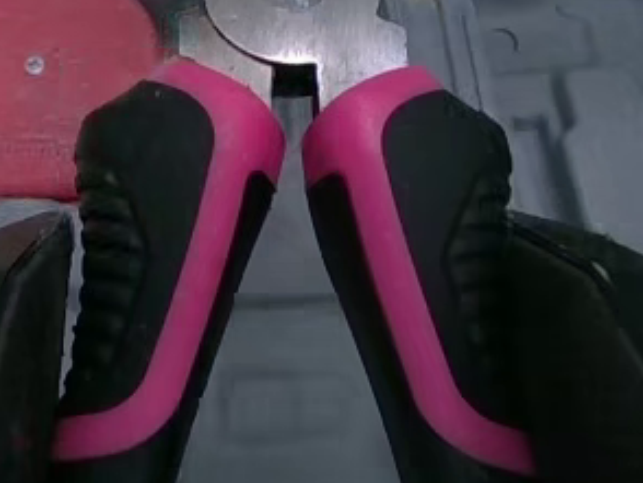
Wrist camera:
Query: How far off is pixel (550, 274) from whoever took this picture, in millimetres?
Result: 76 millimetres
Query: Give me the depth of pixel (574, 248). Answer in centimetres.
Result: 8 centimetres
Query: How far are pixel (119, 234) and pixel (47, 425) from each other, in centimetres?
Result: 2 centimetres
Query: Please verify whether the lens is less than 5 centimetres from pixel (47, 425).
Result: No
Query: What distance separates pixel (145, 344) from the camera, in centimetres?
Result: 8 centimetres
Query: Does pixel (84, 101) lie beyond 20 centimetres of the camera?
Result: No
